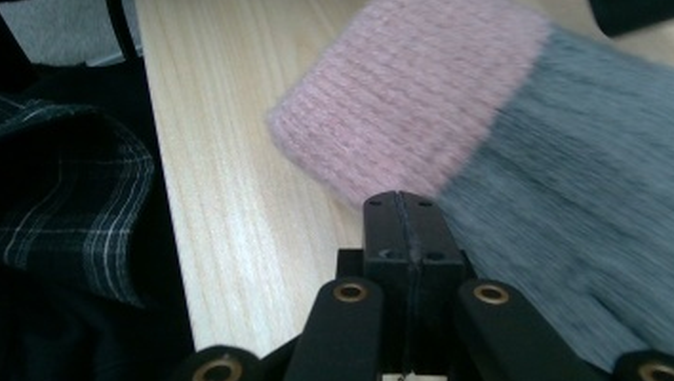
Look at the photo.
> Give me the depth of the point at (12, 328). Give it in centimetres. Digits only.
22.4
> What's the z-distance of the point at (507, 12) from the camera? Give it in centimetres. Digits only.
16.7
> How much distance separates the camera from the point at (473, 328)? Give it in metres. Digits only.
0.061
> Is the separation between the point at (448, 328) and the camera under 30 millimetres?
no
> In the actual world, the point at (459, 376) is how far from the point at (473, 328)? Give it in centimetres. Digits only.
1.3
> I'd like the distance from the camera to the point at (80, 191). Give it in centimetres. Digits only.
25.4
